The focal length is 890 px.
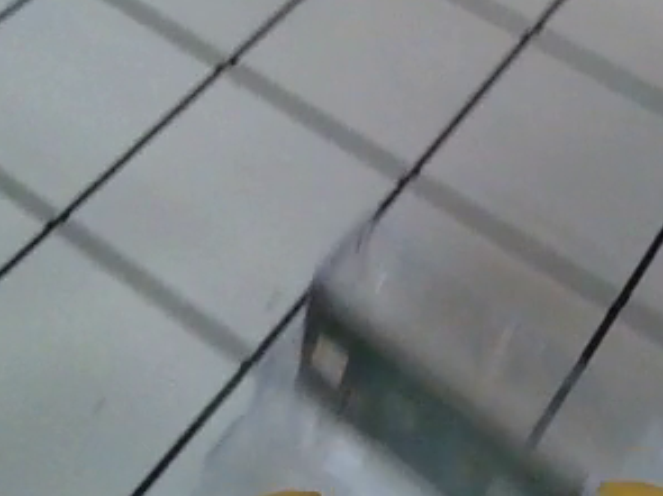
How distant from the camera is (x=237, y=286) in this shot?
34.6cm

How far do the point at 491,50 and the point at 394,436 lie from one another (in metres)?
0.216

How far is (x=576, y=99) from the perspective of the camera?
0.383 metres

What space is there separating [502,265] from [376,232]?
0.170 ft

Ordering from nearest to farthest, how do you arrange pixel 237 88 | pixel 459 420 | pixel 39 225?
1. pixel 459 420
2. pixel 39 225
3. pixel 237 88

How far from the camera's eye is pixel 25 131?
1.264ft

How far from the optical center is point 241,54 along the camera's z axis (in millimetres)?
401

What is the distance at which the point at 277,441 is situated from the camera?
0.317m

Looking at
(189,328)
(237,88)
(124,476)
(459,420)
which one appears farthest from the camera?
(237,88)

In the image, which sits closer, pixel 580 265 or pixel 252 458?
pixel 252 458

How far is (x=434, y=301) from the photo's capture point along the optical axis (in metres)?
0.339

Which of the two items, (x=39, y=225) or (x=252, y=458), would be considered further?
(x=39, y=225)

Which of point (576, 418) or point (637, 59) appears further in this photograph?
point (637, 59)

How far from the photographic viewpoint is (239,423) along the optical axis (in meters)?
0.321

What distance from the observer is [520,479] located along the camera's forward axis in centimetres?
21.7

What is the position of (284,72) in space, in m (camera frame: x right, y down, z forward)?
(-0.020, -0.078, 0.395)

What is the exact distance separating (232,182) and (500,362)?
131mm

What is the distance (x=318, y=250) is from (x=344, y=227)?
1.4cm

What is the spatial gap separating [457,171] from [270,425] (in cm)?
12.8

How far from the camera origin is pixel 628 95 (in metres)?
0.383

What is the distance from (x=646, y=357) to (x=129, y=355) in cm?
19.1

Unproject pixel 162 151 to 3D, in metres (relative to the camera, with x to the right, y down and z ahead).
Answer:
(-0.069, -0.040, 0.378)

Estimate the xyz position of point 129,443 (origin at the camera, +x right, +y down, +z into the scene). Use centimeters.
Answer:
(-6.9, 6.7, 31.9)
